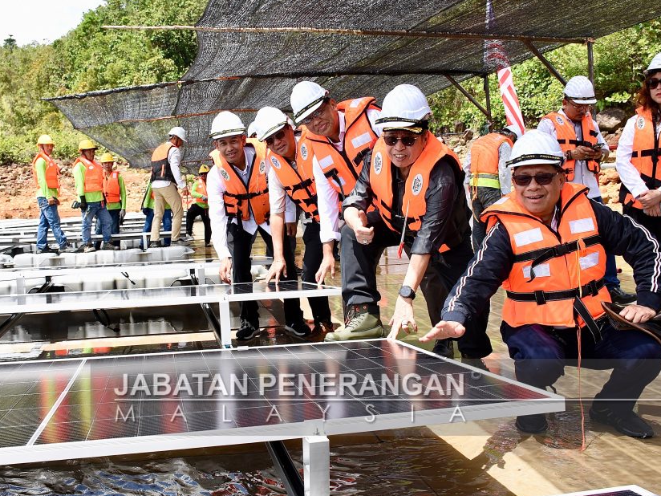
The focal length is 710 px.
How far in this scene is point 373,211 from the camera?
429 centimetres

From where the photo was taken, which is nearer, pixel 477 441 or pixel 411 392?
pixel 411 392

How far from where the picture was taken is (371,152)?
4205 millimetres

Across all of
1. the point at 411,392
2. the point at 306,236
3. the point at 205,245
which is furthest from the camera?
the point at 205,245

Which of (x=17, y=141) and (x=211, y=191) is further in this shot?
(x=17, y=141)

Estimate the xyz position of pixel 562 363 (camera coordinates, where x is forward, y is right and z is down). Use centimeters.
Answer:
(333, 107, 53)

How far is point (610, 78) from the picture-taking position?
20212mm

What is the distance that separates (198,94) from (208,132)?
5.23 m

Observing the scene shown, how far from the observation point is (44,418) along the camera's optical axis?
218cm

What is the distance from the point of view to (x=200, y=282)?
20.4ft

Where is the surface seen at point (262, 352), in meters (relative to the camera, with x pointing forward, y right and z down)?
(3.26, -0.31, 0.48)

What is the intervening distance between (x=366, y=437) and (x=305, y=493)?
168 centimetres

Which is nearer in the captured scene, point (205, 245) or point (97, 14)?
point (205, 245)

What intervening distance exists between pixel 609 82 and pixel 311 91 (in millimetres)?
18205

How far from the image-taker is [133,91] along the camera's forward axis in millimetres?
10465

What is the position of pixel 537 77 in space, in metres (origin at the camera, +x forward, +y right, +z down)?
(21.67, 6.24, -5.13)

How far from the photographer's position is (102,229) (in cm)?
1363

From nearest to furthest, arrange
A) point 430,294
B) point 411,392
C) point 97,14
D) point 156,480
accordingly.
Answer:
point 411,392 → point 156,480 → point 430,294 → point 97,14

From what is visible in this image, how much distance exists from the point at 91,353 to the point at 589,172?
15.1 feet

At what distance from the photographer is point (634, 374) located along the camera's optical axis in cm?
331

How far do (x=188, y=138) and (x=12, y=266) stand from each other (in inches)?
322

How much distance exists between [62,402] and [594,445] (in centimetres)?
233

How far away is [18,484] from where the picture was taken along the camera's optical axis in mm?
3148
